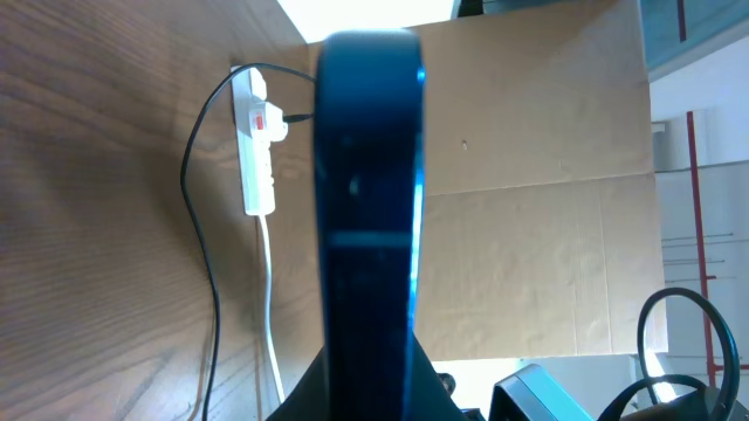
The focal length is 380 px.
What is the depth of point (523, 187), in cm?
88.0
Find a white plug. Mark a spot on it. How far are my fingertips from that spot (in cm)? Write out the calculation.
Where the fingertips would meet: pixel (373, 345), depth ≈ 9.5 cm
White plug: pixel (259, 116), depth ≈ 49.6 cm
Forward = object depth - fingertip depth = 49.6 - 9.5 = 40.1 cm
Right of the fingertips ≈ -15.3 cm
Down from the fingertips ≈ -15.7 cm
Straight-line distance = √(forward² + right² + down²) = √(40.1² + (-15.3)² + (-15.7)²) = 45.7 cm
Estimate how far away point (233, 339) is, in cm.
46.4
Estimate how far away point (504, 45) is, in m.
0.869
